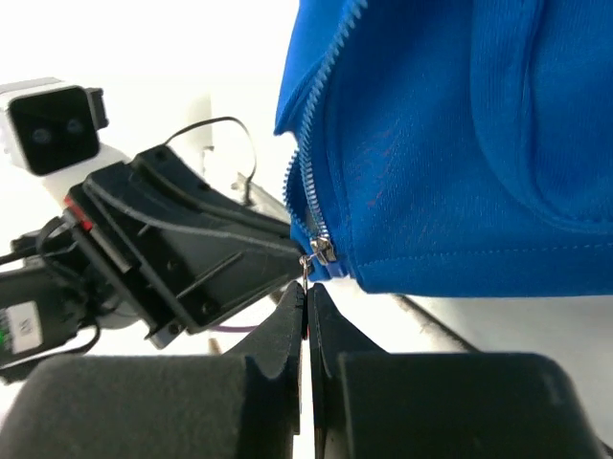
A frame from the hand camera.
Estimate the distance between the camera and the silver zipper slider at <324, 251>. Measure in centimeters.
Roughly 15.0 centimeters from the viewpoint.
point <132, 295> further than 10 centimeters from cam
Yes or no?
yes
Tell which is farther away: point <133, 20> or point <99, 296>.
Point <133, 20> is the farther one.
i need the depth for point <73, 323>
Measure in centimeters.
The depth is 24.1 centimeters.
